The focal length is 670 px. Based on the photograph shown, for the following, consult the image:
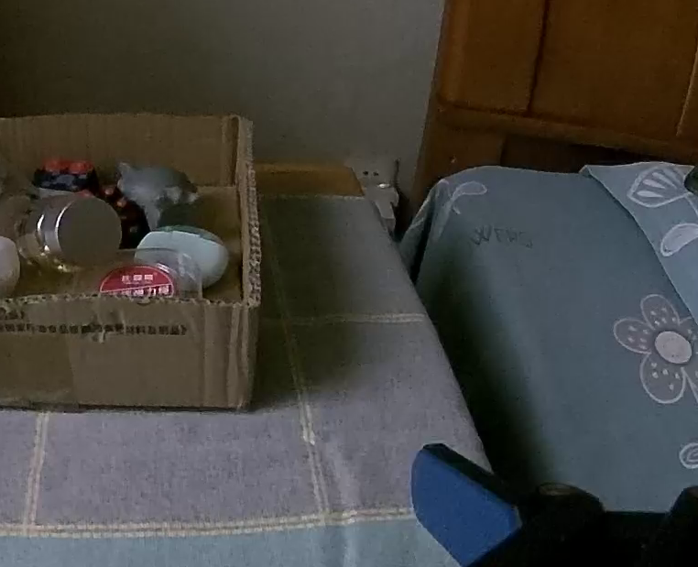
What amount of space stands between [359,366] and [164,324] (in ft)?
0.454

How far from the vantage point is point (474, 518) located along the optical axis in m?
0.118

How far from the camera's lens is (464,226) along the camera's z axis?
775 millimetres

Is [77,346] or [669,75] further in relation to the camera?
[669,75]

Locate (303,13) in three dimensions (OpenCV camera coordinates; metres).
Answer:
(-0.052, -0.384, 0.927)

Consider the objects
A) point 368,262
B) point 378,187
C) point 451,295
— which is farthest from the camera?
point 378,187

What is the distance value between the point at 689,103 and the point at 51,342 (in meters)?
0.891

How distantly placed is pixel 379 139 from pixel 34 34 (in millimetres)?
546

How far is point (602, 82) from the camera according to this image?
0.833 meters

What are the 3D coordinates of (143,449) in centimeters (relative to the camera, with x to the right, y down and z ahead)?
(-10.5, 8.7, 33.8)

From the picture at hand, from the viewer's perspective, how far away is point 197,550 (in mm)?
298

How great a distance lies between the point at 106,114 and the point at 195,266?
0.195 metres

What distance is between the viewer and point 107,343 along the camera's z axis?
0.322 meters

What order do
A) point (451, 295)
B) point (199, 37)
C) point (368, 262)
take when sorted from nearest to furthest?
point (368, 262)
point (451, 295)
point (199, 37)

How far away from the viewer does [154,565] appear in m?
0.286

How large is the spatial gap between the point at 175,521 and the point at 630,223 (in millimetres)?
693

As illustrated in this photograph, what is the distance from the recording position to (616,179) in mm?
833

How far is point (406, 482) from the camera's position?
1.157 ft

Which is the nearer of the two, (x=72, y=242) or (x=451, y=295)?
(x=72, y=242)

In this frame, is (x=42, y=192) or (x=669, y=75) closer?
(x=42, y=192)

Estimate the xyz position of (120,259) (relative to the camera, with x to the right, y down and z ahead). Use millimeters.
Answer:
(-128, -14, 371)

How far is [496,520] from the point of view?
0.363ft

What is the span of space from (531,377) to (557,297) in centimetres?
12.2
